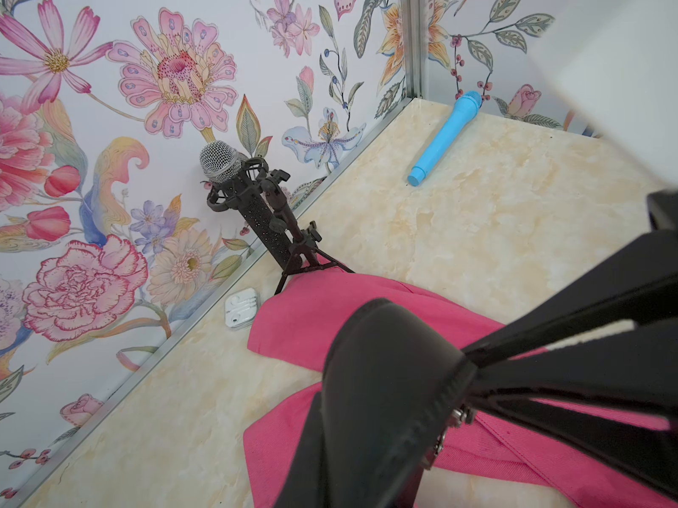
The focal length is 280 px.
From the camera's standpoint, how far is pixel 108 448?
1.396ft

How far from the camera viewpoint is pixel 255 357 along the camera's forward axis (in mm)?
441

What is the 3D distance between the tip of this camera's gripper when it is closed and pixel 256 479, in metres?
0.312

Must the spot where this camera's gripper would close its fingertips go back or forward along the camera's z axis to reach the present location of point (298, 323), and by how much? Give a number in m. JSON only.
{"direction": "forward", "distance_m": 0.322}

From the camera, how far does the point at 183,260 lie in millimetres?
477

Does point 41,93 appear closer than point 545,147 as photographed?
Yes

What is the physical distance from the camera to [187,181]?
0.428m

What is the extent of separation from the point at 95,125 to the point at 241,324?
31.1 centimetres

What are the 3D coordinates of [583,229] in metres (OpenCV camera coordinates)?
(0.359, -0.034, 0.424)

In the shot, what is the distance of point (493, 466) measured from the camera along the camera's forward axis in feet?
0.979

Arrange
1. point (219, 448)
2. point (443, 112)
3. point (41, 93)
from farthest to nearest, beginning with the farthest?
1. point (443, 112)
2. point (219, 448)
3. point (41, 93)

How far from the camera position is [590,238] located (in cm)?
41.4

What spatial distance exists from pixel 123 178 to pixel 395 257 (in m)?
0.402

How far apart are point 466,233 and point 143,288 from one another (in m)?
0.524

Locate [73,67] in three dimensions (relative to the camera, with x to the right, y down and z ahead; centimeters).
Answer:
(-28.2, -18.6, 29.5)

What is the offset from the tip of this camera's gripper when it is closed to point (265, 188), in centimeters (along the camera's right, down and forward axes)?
(-8.7, -12.2, 23.9)

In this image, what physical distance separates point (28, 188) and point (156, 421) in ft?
1.094

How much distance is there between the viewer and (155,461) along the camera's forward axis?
0.401 m

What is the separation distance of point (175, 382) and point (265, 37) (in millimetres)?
519

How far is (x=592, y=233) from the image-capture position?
1.368 ft

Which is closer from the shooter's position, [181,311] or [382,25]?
[181,311]

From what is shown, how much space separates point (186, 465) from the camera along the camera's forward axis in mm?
388

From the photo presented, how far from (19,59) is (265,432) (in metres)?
0.447

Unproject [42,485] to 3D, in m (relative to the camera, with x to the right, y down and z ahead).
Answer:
(-0.438, 0.321, 0.422)

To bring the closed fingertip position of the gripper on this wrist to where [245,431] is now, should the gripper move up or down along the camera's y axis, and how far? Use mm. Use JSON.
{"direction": "down", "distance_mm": 160}

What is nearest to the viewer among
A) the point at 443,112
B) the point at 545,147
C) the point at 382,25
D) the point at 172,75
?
the point at 172,75
